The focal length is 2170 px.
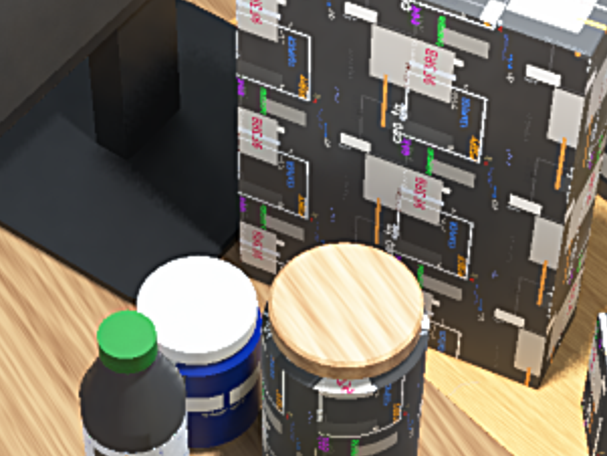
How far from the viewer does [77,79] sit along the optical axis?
1.404 m

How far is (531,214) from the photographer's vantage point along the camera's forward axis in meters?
1.153

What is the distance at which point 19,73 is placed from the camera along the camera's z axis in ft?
3.868

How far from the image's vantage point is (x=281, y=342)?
1102 mm

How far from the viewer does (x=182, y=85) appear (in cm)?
140.2

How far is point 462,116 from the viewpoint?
1.122m

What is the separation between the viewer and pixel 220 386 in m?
1.188

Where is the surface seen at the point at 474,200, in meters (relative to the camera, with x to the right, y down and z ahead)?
(0.092, -0.015, 1.166)

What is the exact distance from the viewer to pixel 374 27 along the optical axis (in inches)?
43.44

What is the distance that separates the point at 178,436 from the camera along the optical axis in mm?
1131
